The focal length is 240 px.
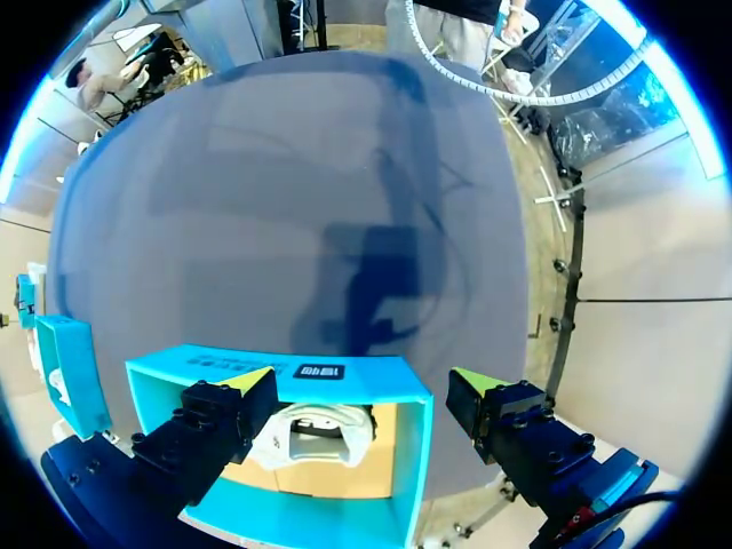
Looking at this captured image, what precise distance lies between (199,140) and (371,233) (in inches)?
15.94

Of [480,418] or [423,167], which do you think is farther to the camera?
[423,167]

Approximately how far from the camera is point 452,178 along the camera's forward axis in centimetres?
35.8

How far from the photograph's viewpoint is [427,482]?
0.324 m

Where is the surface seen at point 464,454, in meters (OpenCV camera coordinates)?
(0.185, 0.322, 0.331)

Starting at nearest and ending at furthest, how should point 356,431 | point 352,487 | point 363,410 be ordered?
1. point 356,431
2. point 363,410
3. point 352,487

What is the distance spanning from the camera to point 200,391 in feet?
0.219

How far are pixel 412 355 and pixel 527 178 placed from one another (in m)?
1.529

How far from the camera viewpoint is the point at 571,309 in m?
1.180

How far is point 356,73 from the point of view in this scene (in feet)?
1.197

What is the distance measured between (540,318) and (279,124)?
154.7 centimetres

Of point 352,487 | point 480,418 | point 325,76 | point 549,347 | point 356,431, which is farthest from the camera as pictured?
point 549,347

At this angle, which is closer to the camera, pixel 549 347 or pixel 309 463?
pixel 309 463

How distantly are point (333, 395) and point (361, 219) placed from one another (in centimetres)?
24.4

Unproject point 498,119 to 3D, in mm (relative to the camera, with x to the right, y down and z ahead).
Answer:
(286, -343, 374)

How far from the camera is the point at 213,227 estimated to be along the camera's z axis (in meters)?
0.335

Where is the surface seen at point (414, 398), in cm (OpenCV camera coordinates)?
(4.5, 10.7, 19.7)

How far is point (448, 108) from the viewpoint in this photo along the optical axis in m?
0.369

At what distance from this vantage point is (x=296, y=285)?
1.105 feet

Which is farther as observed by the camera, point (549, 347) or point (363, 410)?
point (549, 347)

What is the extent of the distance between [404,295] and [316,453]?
0.246 meters

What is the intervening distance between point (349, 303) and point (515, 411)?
0.286m

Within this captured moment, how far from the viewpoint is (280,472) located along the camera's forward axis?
1.014 ft
